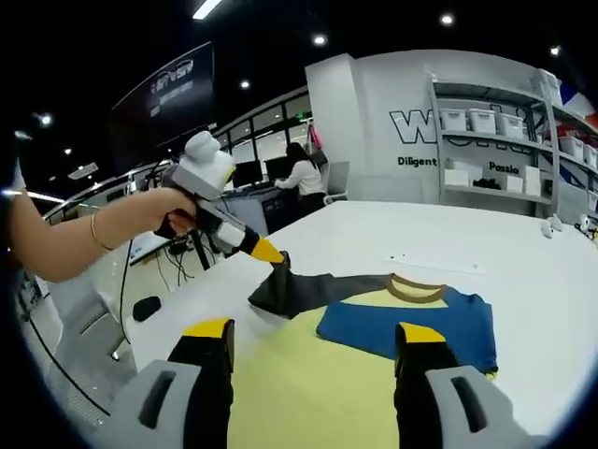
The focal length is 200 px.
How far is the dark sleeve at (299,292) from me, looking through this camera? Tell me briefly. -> 1.3ft.
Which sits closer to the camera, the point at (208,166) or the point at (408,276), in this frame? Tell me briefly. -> Looks like the point at (208,166).
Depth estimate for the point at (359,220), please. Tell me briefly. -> Roughly 2.6ft from the viewpoint.
